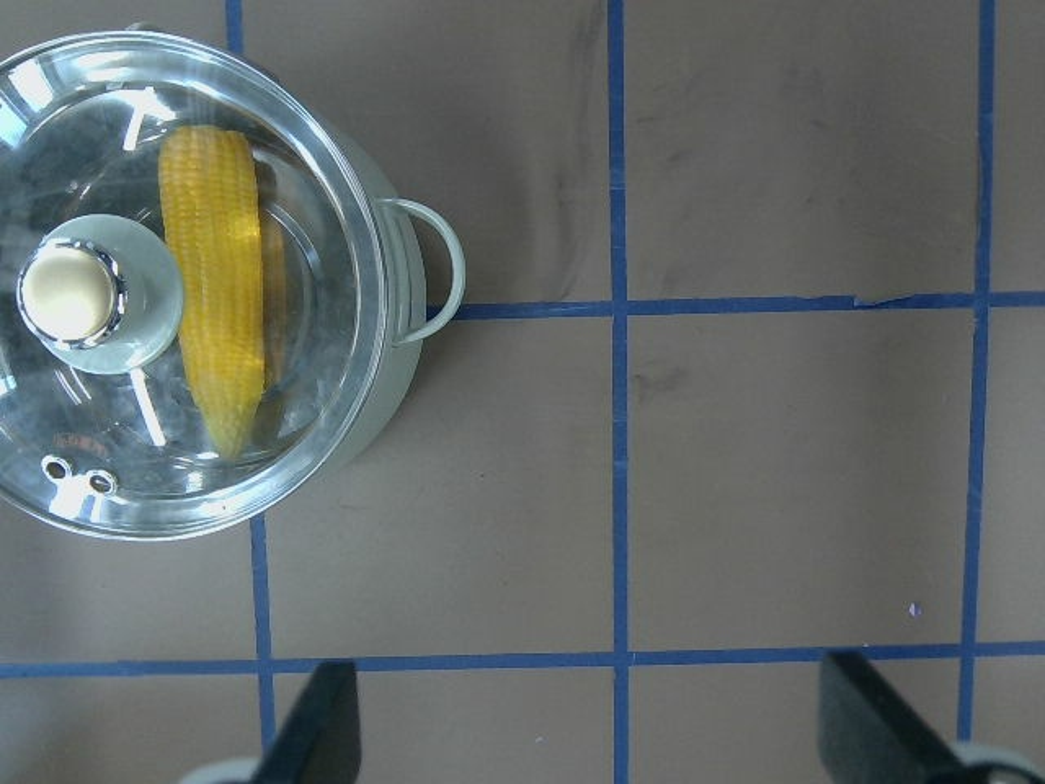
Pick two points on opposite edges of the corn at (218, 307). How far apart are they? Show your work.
True size ≈ 16.6 cm
Edge pixels: (203, 126), (231, 458)
Size in pixels = √((231 - 203)² + (458 - 126)²) = 333 px
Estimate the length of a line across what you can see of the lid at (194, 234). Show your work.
True size ≈ 23.2 cm
Edge pixels: (194, 43), (194, 533)
Size in pixels = 533 - 43 = 490 px
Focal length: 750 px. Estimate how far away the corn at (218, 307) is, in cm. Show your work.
Distance = focal length × true size / size in pixels = 750 × 16.6 / 333 = 37.4 cm
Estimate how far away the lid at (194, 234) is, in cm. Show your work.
Distance = focal length × true size / size in pixels = 750 × 23.2 / 490 = 35.5 cm
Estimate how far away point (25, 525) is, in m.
0.51
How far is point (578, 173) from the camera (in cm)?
48.3
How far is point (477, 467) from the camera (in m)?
0.50
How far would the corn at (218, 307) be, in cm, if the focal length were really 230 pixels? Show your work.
Distance = focal length × true size / size in pixels = 230 × 16.6 / 333 = 11.5 cm
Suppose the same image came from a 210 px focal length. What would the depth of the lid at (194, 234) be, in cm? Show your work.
Distance = focal length × true size / size in pixels = 210 × 23.2 / 490 = 9.9 cm
